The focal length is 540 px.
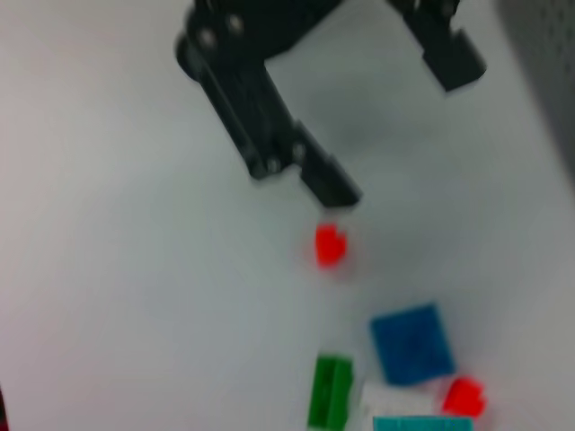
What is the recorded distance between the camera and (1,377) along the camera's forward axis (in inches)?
10.28

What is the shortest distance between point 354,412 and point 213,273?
95 millimetres

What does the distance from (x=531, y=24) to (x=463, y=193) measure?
0.287ft

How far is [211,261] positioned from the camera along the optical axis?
0.277 m

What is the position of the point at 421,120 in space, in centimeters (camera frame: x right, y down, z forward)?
(7.0, -5.4, 29.9)

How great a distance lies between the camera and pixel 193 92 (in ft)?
1.004

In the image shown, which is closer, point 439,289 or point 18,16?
point 439,289

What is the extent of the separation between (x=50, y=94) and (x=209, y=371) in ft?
0.582

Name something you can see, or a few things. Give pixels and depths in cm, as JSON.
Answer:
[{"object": "green block", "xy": [331, 392], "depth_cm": 24.6}, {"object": "blue block", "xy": [412, 343], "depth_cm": 25.6}]

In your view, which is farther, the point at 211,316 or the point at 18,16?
the point at 18,16

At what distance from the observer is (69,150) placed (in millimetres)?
297

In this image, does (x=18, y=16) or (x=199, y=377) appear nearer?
(x=199, y=377)

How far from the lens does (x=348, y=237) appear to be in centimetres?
28.0

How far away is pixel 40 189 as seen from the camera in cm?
29.1

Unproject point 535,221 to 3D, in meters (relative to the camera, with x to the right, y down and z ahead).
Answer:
(0.124, 0.001, 0.281)

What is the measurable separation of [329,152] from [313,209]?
0.111 ft

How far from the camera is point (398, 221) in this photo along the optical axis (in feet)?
0.926

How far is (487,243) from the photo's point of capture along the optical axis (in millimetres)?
278
